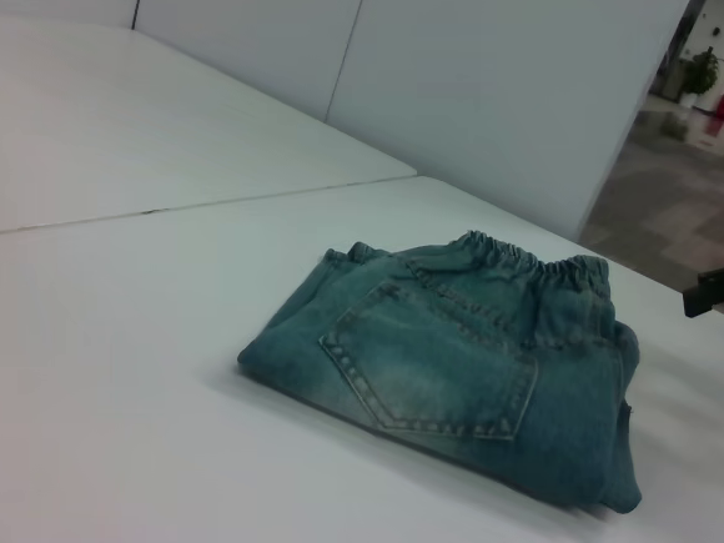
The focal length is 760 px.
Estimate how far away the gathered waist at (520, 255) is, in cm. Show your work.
Real span ~ 11.4 cm
Endpoints: (459, 239), (606, 278)
Span in the image = sqrt((606 - 459)**2 + (278 - 239)**2) = 152 px
Distance = focal length * real span / span in the image = 760 * 11.4 / 152 = 57.0 cm
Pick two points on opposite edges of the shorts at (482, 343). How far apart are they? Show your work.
Real span ~ 24.0 cm
Endpoints: (310, 274), (626, 402)
Span in the image = sqrt((626 - 310)**2 + (402 - 274)**2) = 341 px
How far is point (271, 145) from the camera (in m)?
0.899
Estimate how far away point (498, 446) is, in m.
0.422
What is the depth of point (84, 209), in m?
0.581
